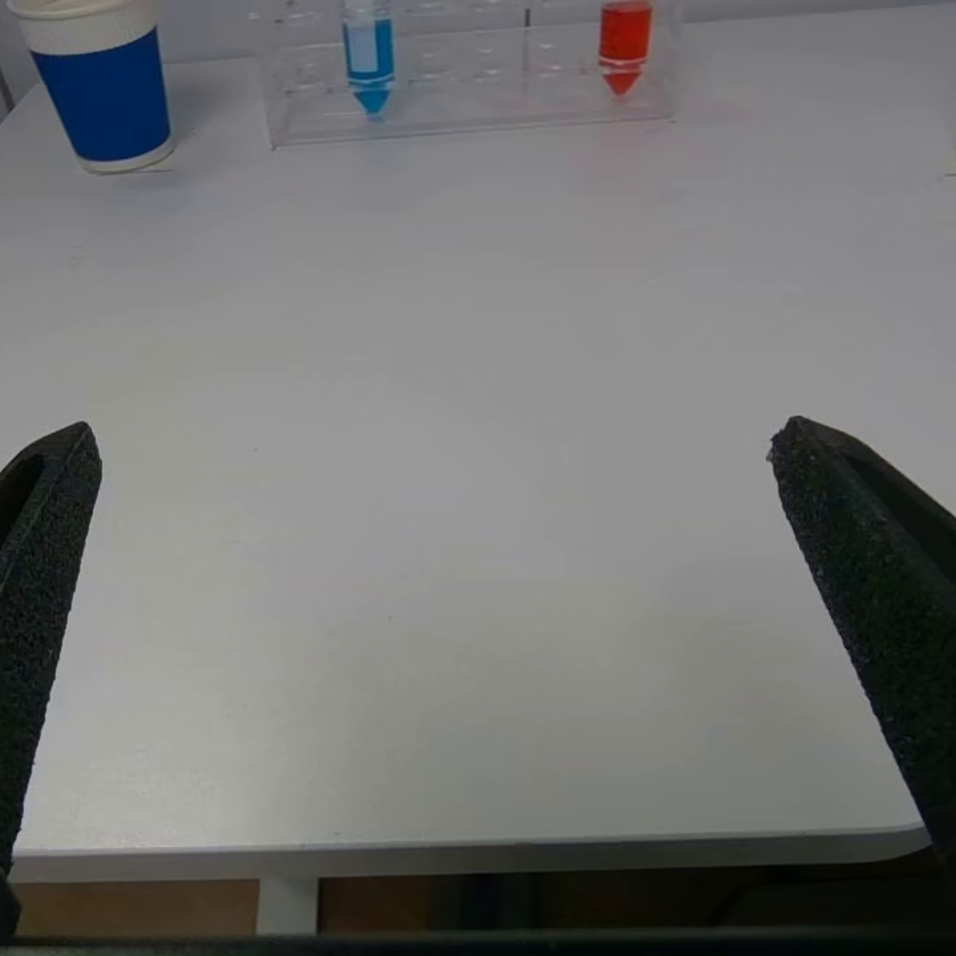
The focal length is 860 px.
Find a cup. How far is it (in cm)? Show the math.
Pixel: (118, 104)
Edges: (47, 88), (163, 73)
Size in the image = √((163 − 47)² + (88 − 73)²) = 117 px
Real size ≈ 6.5 cm
Depth = focal length × real size / size in the image = 860 × 6.5 / 117 = 47.8 cm
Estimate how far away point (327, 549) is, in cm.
29.2
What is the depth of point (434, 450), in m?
0.323
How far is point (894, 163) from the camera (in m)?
0.450
